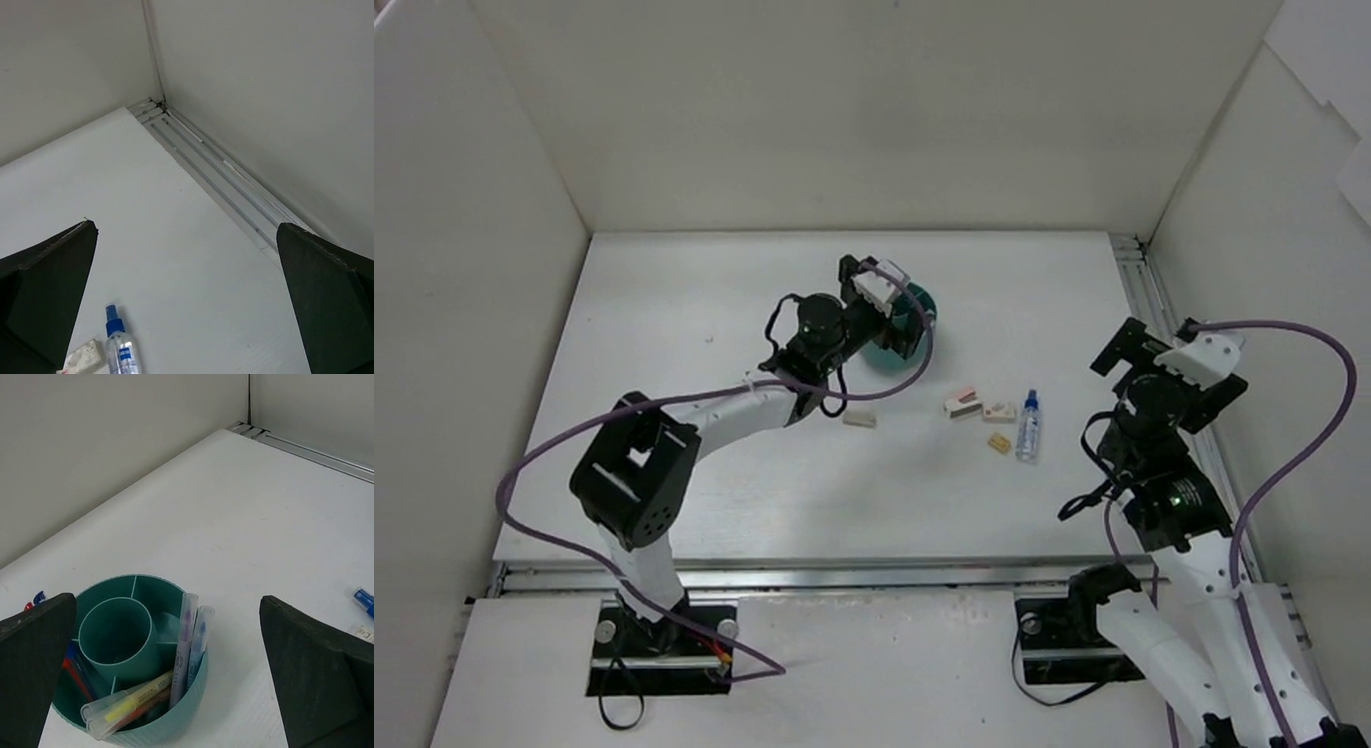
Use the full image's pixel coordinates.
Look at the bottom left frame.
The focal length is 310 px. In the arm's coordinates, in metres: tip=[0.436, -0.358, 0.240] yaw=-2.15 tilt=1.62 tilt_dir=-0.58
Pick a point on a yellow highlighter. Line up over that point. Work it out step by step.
Yellow highlighter: pixel (130, 705)
Spot straight below the gripper: (187, 695)
Offset right in the image ~ -0.042 m
Offset up in the image ~ -0.013 m
Image right, in the arm's axes = (cos(yaw), sin(yaw)) = (cos(-2.15), sin(-2.15)) = (-0.547, -0.837)
Image up, in the arm's axes = (-sin(yaw), cos(yaw)) = (0.837, -0.547)
Move = offset right * image right + offset up * image up = -0.042 * (-0.547, -0.837) + (-0.013) * (0.837, -0.547) = (0.012, 0.042) m
New position = tip + move = (0.436, -0.358) + (0.012, 0.042) = (0.448, -0.316) m
Distance to move = sqrt(0.012**2 + 0.042**2) = 0.044 m
Lined up to begin with (within 0.02 m)? 0.044 >= 0.02, so no
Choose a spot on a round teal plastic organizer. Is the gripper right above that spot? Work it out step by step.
Round teal plastic organizer: pixel (135, 579)
Spot straight below the gripper: (187, 695)
Offset right in the image ~ -0.051 m
Offset up in the image ~ 0.109 m
Image right, in the arm's axes = (cos(yaw), sin(yaw)) = (cos(-2.15), sin(-2.15)) = (-0.547, -0.837)
Image up, in the arm's axes = (-sin(yaw), cos(yaw)) = (0.837, -0.547)
Move = offset right * image right + offset up * image up = -0.051 * (-0.547, -0.837) + 0.109 * (0.837, -0.547) = (0.119, -0.017) m
New position = tip + move = (0.436, -0.358) + (0.119, -0.017) = (0.555, -0.375) m
Distance to move = sqrt(0.119**2 + (-0.017)**2) = 0.120 m
Lined up (within 0.02 m)? 0.120 >= 0.02, so no
